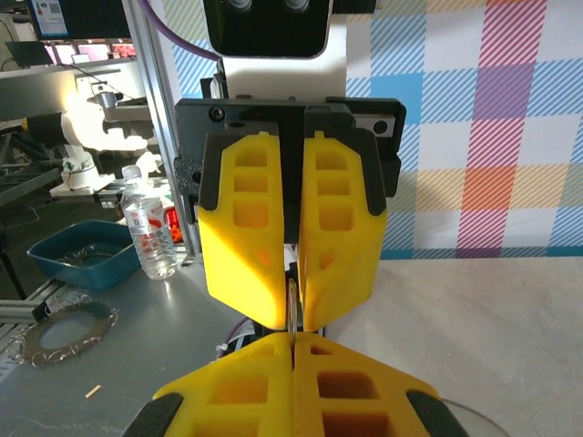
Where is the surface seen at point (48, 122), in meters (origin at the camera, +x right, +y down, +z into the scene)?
(-0.645, -0.263, 0.958)

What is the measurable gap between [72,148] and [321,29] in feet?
4.095

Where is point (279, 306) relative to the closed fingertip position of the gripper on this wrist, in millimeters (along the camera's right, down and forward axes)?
(-4, -12, 1)

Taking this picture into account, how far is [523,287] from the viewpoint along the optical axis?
1.946ft

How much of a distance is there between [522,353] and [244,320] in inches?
15.49

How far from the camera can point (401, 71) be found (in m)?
0.605

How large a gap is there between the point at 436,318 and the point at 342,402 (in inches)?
21.69

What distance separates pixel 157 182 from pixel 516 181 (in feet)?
3.441

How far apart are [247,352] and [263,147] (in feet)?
0.221

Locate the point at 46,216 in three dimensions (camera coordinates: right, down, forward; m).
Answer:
(-2.266, -0.034, 3.332)

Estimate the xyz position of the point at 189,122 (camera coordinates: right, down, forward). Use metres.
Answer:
(-0.039, -0.039, 0.142)

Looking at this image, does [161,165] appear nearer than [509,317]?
No

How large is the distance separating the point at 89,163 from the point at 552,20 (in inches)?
50.30

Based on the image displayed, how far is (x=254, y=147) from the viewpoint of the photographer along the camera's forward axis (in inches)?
4.73

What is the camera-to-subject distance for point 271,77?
0.155m

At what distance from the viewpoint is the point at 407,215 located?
2.364ft

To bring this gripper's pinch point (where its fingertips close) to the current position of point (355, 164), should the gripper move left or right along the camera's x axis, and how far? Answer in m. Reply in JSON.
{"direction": "right", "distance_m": 0.021}

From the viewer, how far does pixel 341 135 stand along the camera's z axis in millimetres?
128

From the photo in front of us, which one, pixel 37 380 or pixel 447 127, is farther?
pixel 447 127

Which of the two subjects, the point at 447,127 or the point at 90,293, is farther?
the point at 90,293

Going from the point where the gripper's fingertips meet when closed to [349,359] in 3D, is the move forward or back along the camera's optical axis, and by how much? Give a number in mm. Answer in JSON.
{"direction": "back", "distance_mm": 18}

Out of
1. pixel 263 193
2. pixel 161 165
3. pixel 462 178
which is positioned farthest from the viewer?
pixel 161 165

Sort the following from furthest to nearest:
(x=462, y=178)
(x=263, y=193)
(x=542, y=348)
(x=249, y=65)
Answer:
1. (x=462, y=178)
2. (x=542, y=348)
3. (x=249, y=65)
4. (x=263, y=193)

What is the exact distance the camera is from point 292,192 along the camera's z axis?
0.523ft

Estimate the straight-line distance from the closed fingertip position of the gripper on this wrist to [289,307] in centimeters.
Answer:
1.2

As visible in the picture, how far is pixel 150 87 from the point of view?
65.3cm

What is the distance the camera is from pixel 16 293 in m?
1.430
